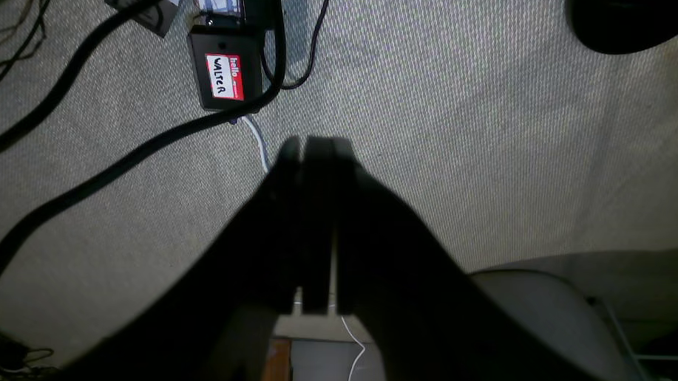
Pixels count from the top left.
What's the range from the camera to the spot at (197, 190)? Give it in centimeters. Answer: 80.3 cm.
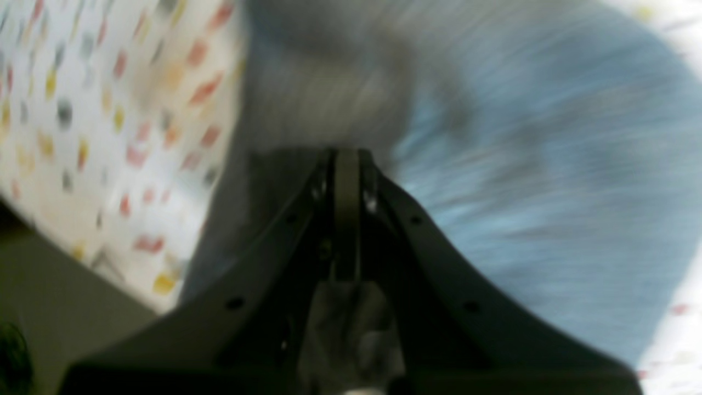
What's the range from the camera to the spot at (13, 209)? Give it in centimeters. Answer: 19.2 cm.
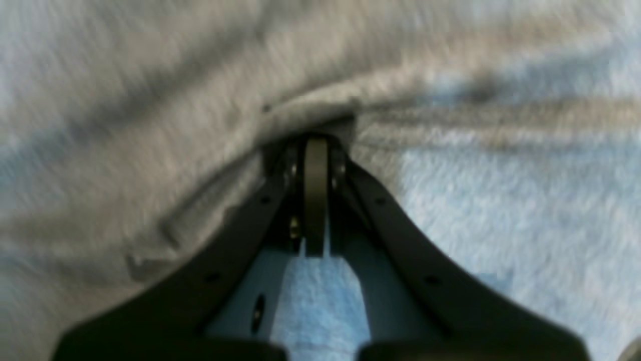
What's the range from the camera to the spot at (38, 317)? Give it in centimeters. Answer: 13.6 cm.
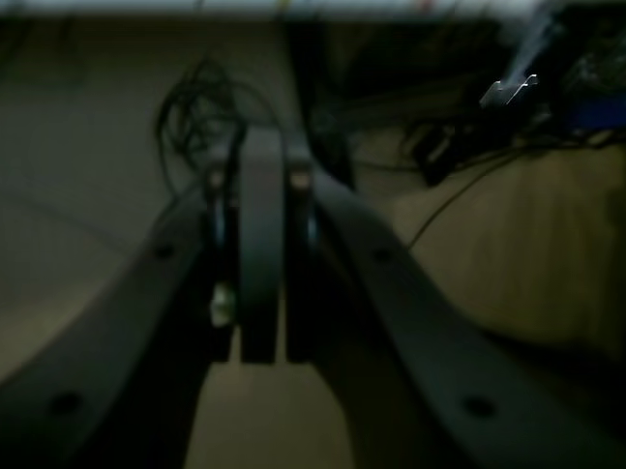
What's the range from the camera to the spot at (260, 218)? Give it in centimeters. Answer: 9.2 cm.
